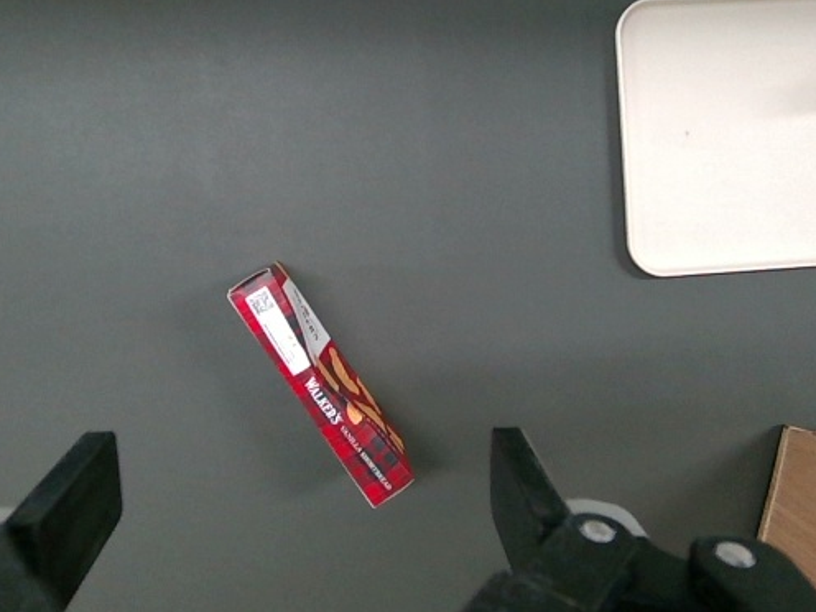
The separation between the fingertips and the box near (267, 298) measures 35 centimeters.
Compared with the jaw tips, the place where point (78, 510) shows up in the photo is lower.
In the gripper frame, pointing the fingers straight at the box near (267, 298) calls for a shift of 5 centimeters to the left and 6 centimeters down.
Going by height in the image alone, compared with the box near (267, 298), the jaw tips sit lower.
